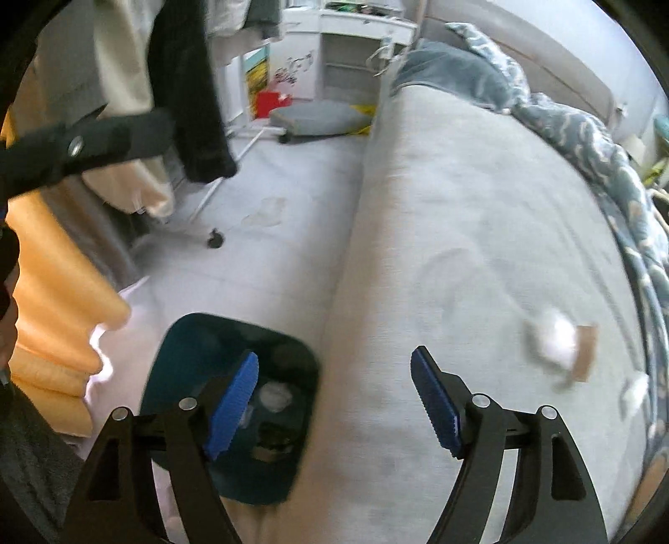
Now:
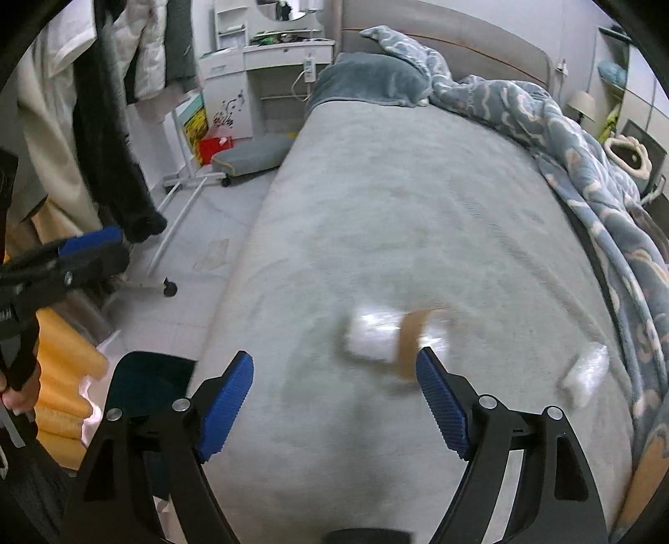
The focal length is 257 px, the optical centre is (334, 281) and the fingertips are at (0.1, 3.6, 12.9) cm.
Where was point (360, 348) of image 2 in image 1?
[554, 352]
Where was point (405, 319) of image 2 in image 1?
[579, 332]
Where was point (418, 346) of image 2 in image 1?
[592, 356]
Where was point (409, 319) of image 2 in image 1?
[584, 333]
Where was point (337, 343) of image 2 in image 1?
[525, 345]
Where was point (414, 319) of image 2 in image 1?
[587, 332]
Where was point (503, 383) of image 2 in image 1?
[599, 390]
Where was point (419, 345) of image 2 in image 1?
[593, 356]
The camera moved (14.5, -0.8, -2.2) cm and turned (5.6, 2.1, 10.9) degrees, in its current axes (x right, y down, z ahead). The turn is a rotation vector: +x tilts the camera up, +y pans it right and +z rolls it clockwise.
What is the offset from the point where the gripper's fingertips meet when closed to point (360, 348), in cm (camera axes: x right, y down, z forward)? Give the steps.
In image 1: (554, 352)
Lens distortion: too large to triangulate
Estimated depth ≈ 15.3 cm
Right of the camera = (x - centre x) · depth / focal length = (360 - 334) · 15.3 / 257 = 1.5 cm
Down from the camera = (y - centre y) · depth / focal length = (348 - 281) · 15.3 / 257 = 4.0 cm
Offset = (right, down, depth) - fingertips = (1.5, 4.0, 15.3) - (0.1, 3.6, 12.9) = (1.4, 0.4, 2.4) cm
Between the fingers? no
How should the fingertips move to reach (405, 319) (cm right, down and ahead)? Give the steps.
In image 1: (579, 332)
Lens distortion: too large to triangulate
Estimated depth ≈ 15.0 cm
Right of the camera ≈ 4.3 cm
Down from the camera ≈ 2.3 cm
Offset = (right, down, depth) - fingertips = (4.3, 2.3, 15.0) - (0.1, 3.6, 12.9) = (4.2, -1.3, 2.1) cm
Between the fingers? no
